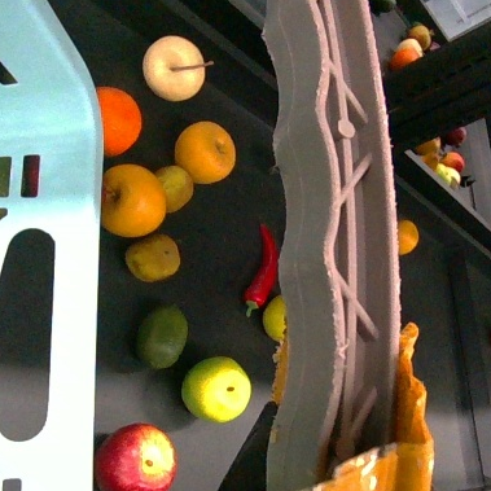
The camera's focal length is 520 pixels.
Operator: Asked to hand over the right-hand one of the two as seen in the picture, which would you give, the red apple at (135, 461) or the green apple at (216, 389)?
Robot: the green apple
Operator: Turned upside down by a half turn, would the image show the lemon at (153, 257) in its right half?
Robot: yes
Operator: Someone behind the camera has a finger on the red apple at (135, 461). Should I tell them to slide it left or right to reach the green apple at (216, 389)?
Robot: right
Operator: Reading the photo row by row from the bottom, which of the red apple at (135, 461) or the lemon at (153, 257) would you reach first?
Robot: the red apple
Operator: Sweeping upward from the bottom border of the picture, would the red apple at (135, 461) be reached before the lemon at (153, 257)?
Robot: yes
